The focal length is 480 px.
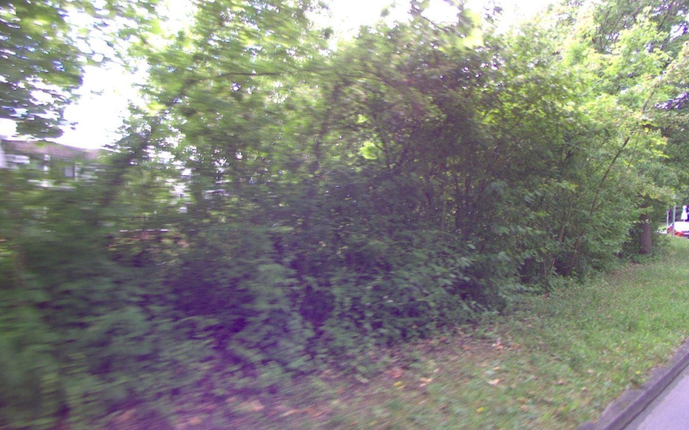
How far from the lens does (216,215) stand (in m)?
4.39

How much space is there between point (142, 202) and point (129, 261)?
51cm

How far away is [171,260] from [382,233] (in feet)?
7.57

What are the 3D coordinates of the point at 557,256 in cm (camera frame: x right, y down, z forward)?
(422, 80, 1013)

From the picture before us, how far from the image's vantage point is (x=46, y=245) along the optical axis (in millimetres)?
2800

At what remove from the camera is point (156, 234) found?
434cm

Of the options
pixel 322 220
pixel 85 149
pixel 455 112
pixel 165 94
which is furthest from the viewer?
pixel 455 112

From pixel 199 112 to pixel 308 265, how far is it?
1729 millimetres

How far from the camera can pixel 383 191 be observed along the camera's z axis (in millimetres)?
5759

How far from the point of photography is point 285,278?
487 centimetres

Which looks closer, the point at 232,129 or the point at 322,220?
the point at 232,129

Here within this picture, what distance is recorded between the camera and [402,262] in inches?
224

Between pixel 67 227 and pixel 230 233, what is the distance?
1.45m

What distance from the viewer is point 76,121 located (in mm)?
3231

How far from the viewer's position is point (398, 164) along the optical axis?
20.2 ft

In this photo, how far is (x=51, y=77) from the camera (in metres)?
3.26

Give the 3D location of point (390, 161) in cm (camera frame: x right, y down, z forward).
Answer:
(61, -69, 661)

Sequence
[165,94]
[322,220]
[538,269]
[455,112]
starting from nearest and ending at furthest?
[165,94]
[322,220]
[455,112]
[538,269]

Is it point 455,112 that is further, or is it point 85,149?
point 455,112

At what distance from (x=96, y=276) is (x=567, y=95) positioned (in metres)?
7.86

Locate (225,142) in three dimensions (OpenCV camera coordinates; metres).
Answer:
(-1.08, -0.63, 4.30)

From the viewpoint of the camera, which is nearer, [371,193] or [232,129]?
[232,129]

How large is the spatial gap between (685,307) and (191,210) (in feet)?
25.0
